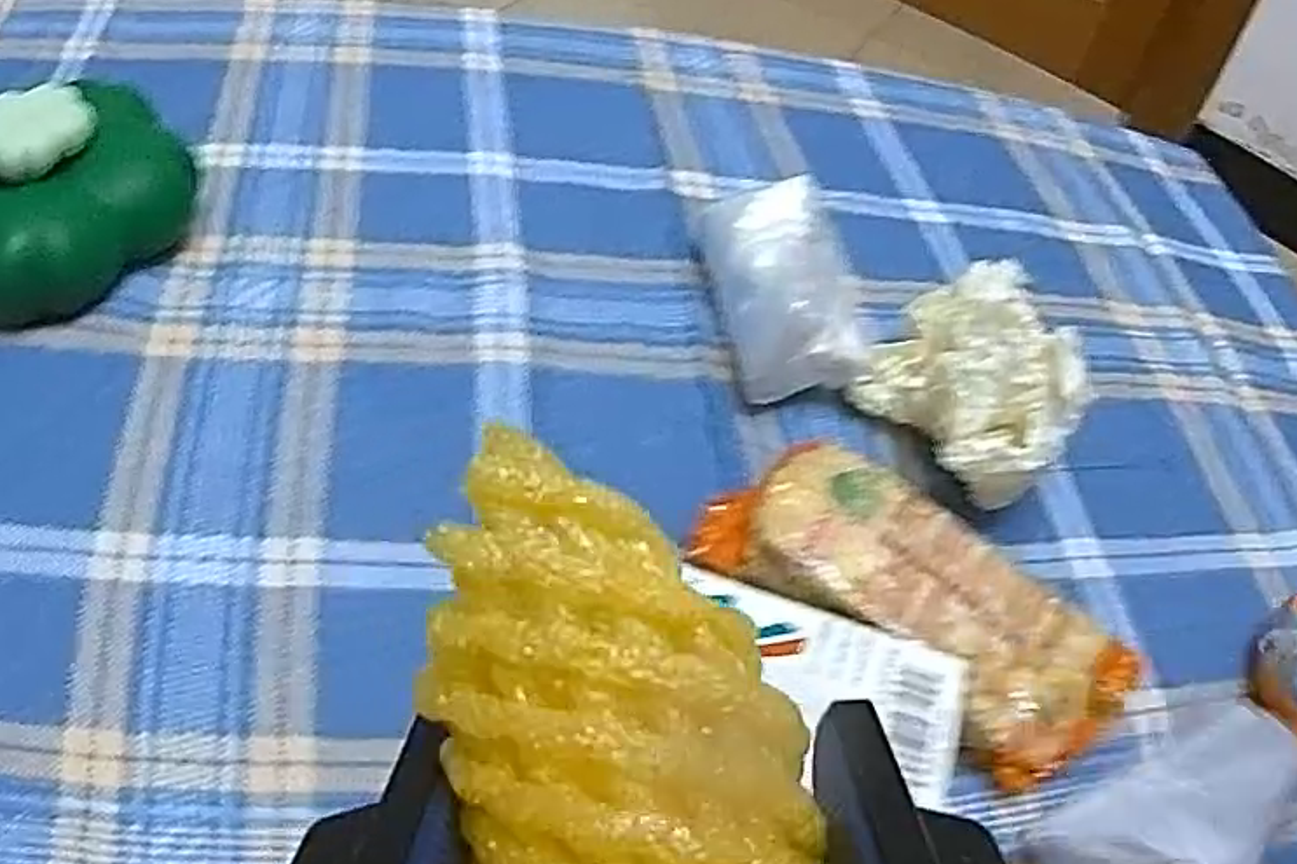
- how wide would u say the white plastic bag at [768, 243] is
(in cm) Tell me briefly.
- The white plastic bag at [768, 243] is roughly 4 centimeters across.
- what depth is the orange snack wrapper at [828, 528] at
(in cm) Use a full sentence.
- From where the picture was taken, the orange snack wrapper at [828, 528] is about 23 centimeters away.
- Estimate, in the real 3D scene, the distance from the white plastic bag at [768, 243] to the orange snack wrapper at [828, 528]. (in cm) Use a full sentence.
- The segment joining the white plastic bag at [768, 243] and the orange snack wrapper at [828, 528] has a length of 9 centimeters.
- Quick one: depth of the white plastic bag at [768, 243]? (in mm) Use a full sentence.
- Relative to the camera, the white plastic bag at [768, 243] sits at a depth of 288 millimeters.
